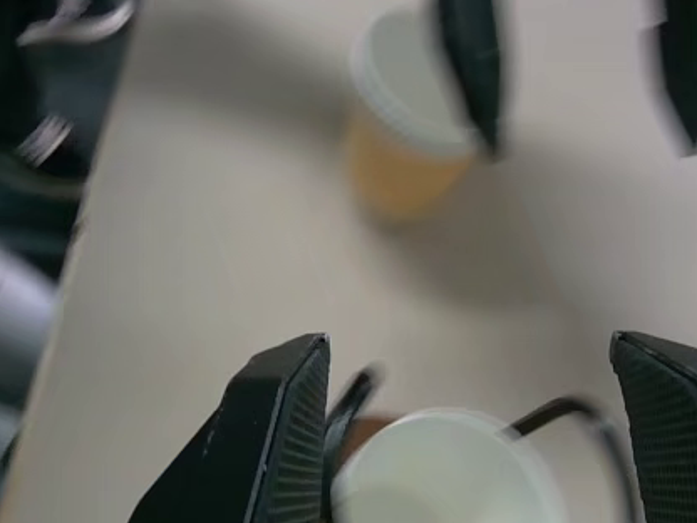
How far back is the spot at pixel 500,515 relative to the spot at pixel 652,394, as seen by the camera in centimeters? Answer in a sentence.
Relative to the spot at pixel 652,394, the spot at pixel 500,515 is further back by 14.5cm.
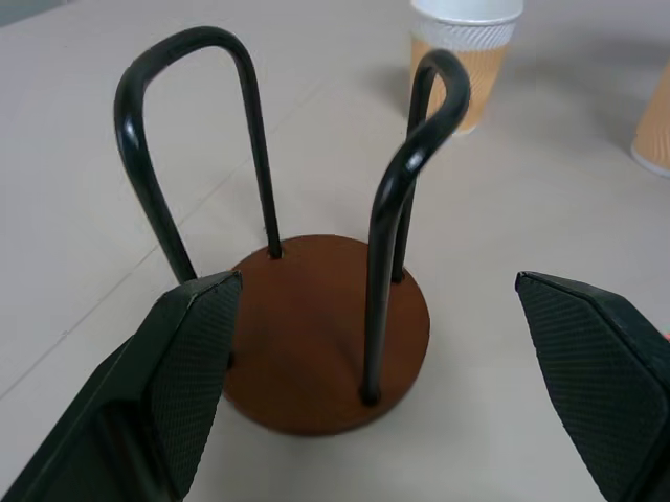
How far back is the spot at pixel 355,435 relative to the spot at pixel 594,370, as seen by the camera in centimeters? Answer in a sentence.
Relative to the spot at pixel 594,370, the spot at pixel 355,435 is further back by 9.3cm.
